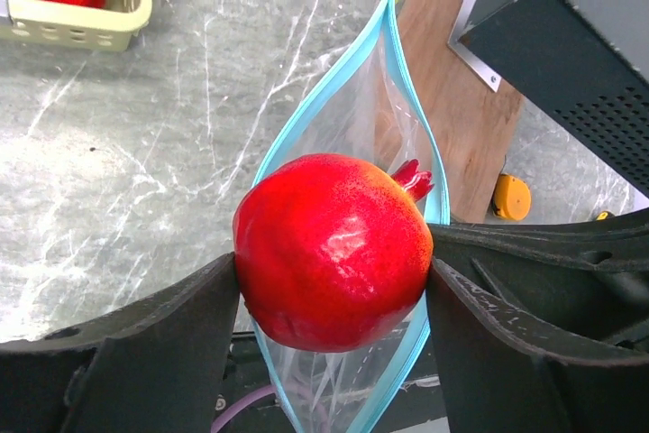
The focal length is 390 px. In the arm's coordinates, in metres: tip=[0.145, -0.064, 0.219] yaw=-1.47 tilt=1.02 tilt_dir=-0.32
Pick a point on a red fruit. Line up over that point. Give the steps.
Red fruit: at (331, 225)
Where the gripper would land: (334, 264)
Gap right in the image ≈ -0.020 m
Gap up in the image ≈ 0.015 m
Image right, in the arm's axes = (cos(yaw), sin(yaw)) = (cos(-1.47), sin(-1.47)) = (0.101, -0.995)
Image up, in the arm's axes = (-sin(yaw), cos(yaw)) = (0.995, 0.101)
Move = gap right · image right + gap up · image up = -0.020 · (0.101, -0.995) + 0.015 · (0.995, 0.101) = (0.013, 0.021) m
Goal = tip + move = (0.145, -0.064) + (0.013, 0.021) = (0.158, -0.043) m
Distance to move = √(0.013² + 0.021²) = 0.025 m
Lined up before the move (within 0.02 m)? 0.025 ≥ 0.02, so no
